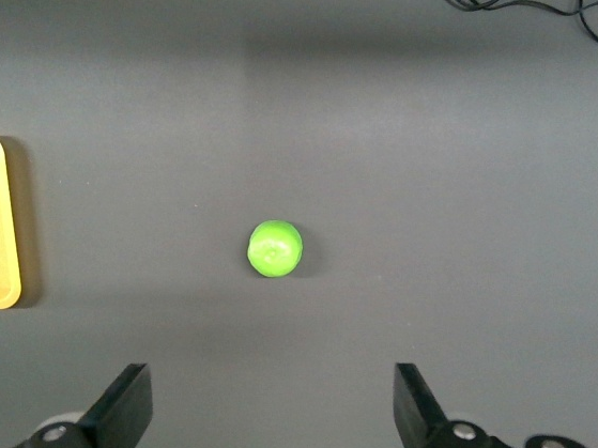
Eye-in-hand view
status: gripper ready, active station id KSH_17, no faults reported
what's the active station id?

KSH_17

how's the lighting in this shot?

it's soft and a bit dim, with gentle shadows on the surface.

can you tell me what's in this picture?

a shiny green apple-like object sits on a plain gray surface, with part of a yellow item at the left edge, a dark cable in the top right and black gripper fingers at the bottom.

What's the z-distance of the apple at (275, 248) from the camera?

55 cm

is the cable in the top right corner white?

no, it's black

